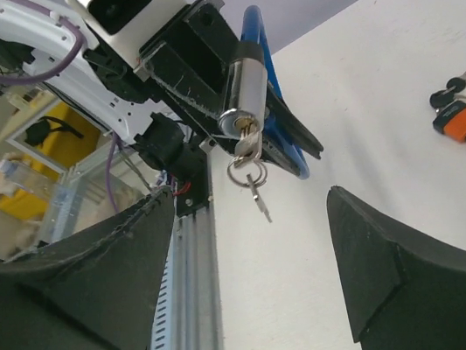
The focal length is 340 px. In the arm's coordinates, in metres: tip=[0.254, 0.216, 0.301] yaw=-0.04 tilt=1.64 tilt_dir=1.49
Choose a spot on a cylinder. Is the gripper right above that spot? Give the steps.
Cylinder: at (246, 85)
Spot straight below the gripper: (403, 344)
Error right in the image: about 0.005 m (measured parallel to the ground, though from here the point appears left of the landing spot)
Error up in the image: about 0.059 m
Image right, in the arm's axes = (cos(yaw), sin(yaw)) = (cos(-0.04), sin(-0.04)) = (0.999, -0.040)
Image up, in the arm's axes = (-sin(yaw), cos(yaw)) = (0.040, 0.999)
Move = error right * image right + error up * image up = 0.005 * (0.999, -0.040) + 0.059 * (0.040, 0.999) = (0.007, 0.059) m
Target = tip + move = (0.254, 0.216) + (0.007, 0.059) = (0.261, 0.275) m
Distance to move = sqrt(0.007^2 + 0.059^2) = 0.059 m
Lined up (within 0.02 m)? 0.059 >= 0.02, so no
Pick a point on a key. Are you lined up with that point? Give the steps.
Key: at (456, 83)
Spot straight below the gripper: (403, 344)
Error right in the image: about 0.161 m
Error up in the image: about 0.296 m
Image right, in the arm's axes = (cos(yaw), sin(yaw)) = (cos(-0.04), sin(-0.04)) = (0.999, -0.040)
Image up, in the arm's axes = (-sin(yaw), cos(yaw)) = (0.040, 0.999)
Move = error right * image right + error up * image up = 0.161 * (0.999, -0.040) + 0.296 * (0.040, 0.999) = (0.173, 0.289) m
Target = tip + move = (0.254, 0.216) + (0.173, 0.289) = (0.427, 0.505) m
Distance to move = sqrt(0.173^2 + 0.289^2) = 0.337 m
Lined up (within 0.02 m)? 0.337 >= 0.02, so no
